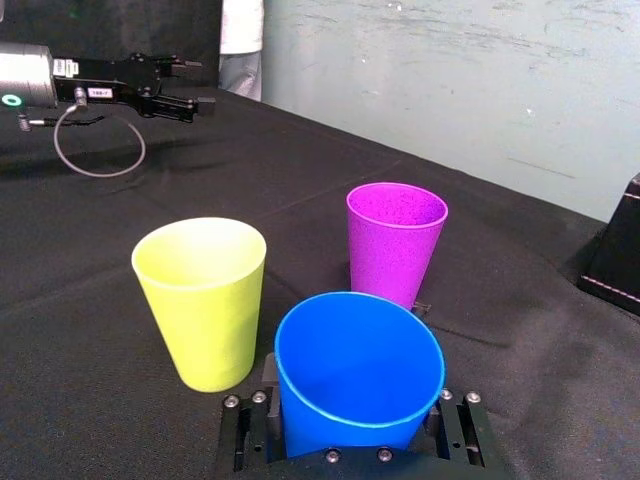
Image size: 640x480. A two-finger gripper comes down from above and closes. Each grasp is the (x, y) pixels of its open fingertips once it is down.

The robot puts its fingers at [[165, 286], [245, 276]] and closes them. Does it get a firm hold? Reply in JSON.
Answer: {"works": false, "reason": "too_narrow"}

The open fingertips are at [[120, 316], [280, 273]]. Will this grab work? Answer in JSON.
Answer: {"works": true}

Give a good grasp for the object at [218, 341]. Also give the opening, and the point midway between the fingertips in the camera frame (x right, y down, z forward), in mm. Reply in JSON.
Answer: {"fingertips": [[120, 309], [285, 282]], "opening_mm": 84, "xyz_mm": [-61, 26, 207]}

